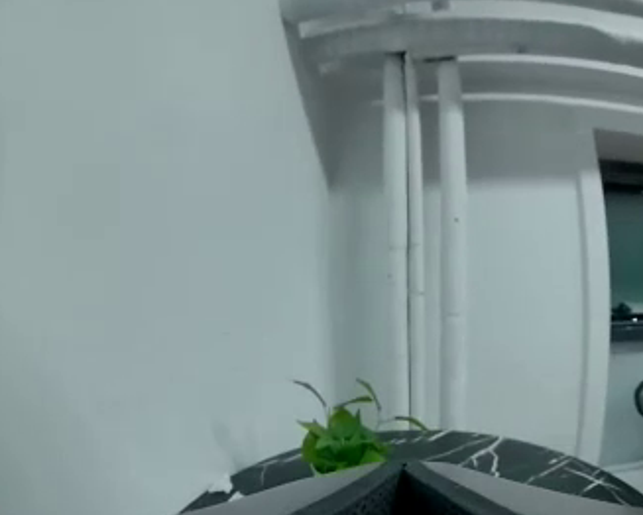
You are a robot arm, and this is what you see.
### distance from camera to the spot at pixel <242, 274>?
70.5 cm

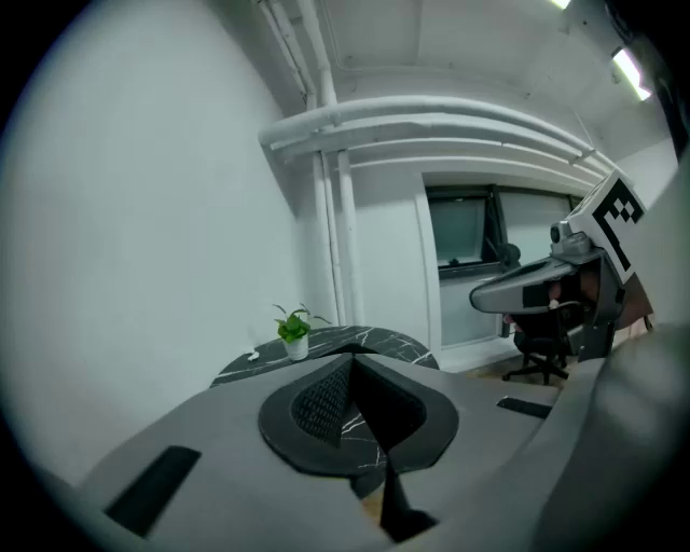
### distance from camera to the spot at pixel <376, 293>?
127.4 cm

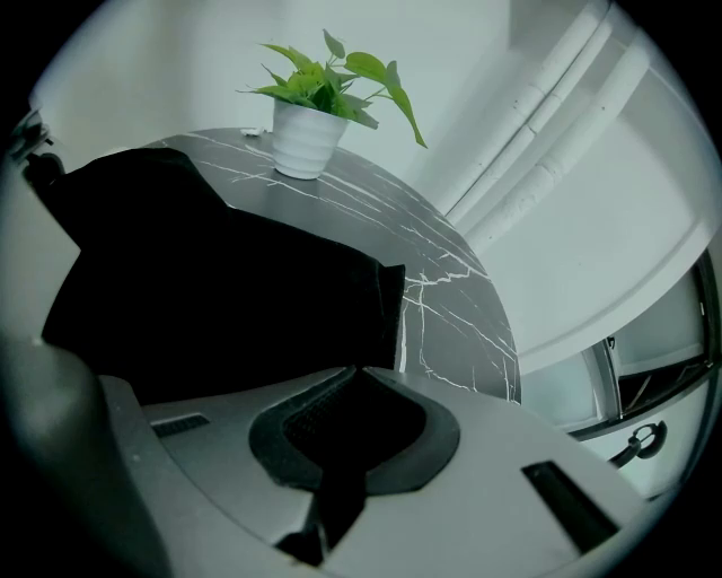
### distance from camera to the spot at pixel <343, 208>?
22.0 cm

